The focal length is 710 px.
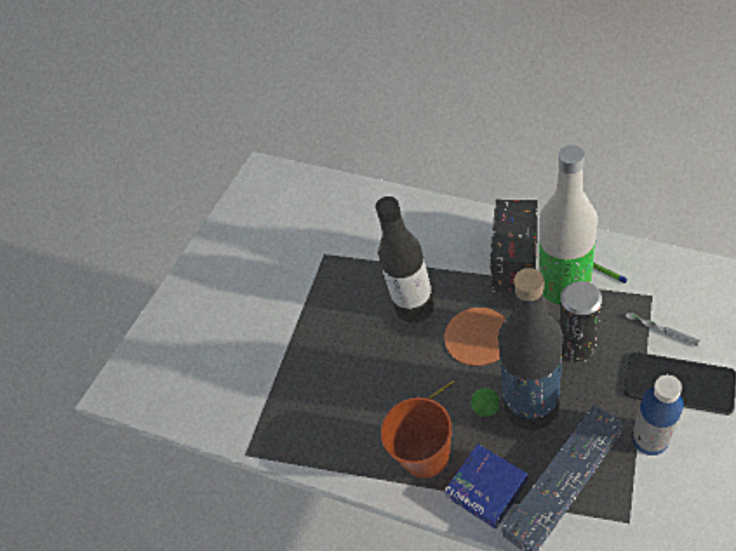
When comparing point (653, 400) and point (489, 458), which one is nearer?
point (653, 400)

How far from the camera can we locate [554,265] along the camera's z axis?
0.924 metres

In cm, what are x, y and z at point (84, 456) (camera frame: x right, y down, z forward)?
(-69.4, 45.6, 188.1)

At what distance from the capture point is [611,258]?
1.070m

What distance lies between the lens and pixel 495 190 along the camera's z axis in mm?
2130

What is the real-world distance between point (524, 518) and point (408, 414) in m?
0.200

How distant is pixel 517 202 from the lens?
1.069m

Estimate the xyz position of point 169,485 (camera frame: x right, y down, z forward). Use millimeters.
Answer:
(-470, 511, 1782)

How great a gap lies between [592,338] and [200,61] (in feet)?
7.184

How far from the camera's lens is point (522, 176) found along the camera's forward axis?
7.026 ft

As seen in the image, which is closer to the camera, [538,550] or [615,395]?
[538,550]

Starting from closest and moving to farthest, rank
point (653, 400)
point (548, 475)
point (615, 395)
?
point (653, 400) < point (548, 475) < point (615, 395)

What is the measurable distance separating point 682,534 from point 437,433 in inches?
13.40

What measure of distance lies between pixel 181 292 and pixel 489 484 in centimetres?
59.8

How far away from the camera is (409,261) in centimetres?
96.2

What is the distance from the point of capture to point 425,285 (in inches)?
40.22

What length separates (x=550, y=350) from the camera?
0.780 meters
